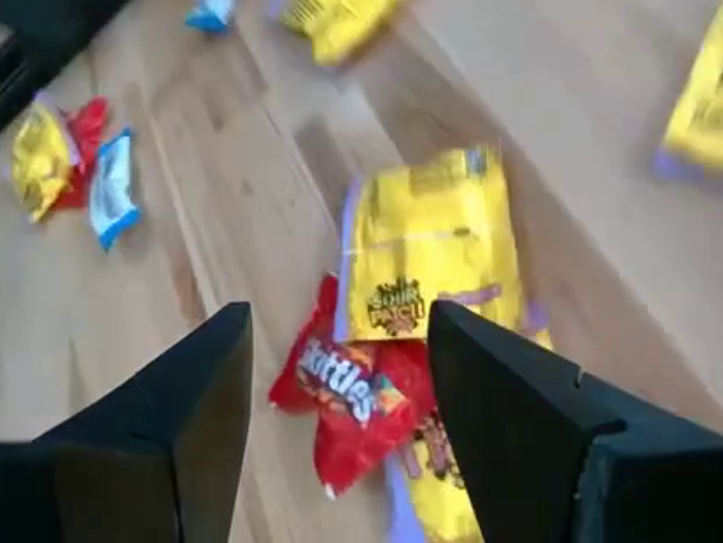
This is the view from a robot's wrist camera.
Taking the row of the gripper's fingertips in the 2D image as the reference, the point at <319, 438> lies below it.
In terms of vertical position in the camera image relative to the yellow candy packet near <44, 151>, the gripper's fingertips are further down.
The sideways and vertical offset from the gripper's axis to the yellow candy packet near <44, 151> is 0.197 m to the left and 0.039 m down.
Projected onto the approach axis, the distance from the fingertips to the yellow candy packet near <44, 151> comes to 0.319 m.
